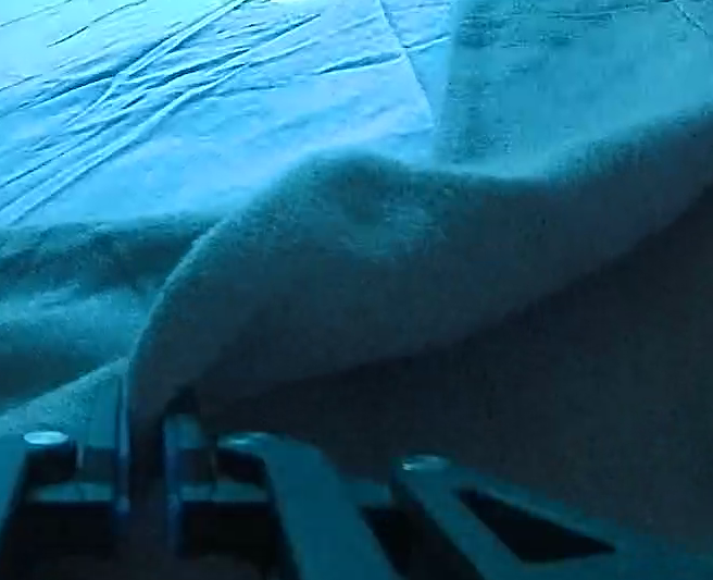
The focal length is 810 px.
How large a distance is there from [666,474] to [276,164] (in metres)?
0.225

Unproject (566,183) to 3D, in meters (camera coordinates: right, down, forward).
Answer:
(0.050, -0.024, 0.186)

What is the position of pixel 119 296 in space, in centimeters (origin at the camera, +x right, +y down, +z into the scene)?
(-8.0, 0.3, 26.7)

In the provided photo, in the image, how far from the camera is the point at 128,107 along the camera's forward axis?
443 millimetres

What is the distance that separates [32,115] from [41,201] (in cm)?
13.1

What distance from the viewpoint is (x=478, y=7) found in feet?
1.348

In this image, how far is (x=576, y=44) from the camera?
349 mm

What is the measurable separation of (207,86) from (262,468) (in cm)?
37.5

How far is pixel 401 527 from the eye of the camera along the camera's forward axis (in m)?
0.089

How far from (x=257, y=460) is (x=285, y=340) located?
56 mm

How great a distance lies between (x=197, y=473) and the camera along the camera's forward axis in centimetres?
9.9

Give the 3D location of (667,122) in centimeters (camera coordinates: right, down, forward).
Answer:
(8.8, -4.3, 21.0)

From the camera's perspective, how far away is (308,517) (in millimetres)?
82

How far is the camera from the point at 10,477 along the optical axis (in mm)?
83

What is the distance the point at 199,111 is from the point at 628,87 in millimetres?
225

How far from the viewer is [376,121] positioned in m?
0.361

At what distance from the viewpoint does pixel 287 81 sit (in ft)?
1.379

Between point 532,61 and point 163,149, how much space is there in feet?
0.604
